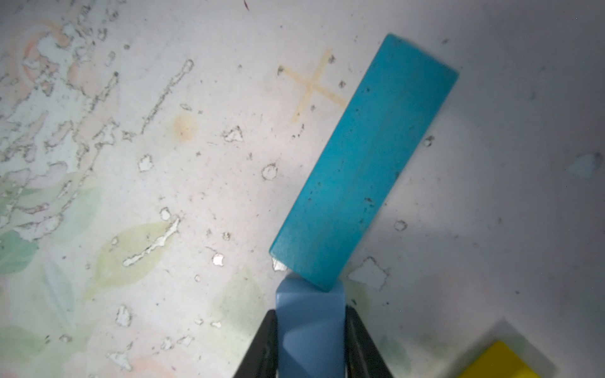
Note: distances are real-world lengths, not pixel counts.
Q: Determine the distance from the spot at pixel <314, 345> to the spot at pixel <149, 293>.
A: A straight line from the spot at pixel <314, 345> to the spot at pixel <149, 293> would be 3.5 inches long.
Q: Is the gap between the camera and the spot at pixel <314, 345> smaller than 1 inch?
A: no
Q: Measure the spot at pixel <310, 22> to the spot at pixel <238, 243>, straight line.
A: The distance from the spot at pixel <310, 22> to the spot at pixel <238, 243> is 3.9 inches.
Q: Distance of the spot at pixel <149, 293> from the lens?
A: The spot at pixel <149, 293> has a depth from the camera of 4.3 inches.
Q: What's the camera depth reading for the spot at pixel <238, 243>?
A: From the lens, the spot at pixel <238, 243> is about 4.1 inches away.
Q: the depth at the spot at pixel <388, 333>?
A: The spot at pixel <388, 333> appears at a camera distance of 3.8 inches.
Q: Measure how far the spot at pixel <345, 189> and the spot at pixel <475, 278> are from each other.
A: The spot at pixel <345, 189> and the spot at pixel <475, 278> are 2.7 inches apart.
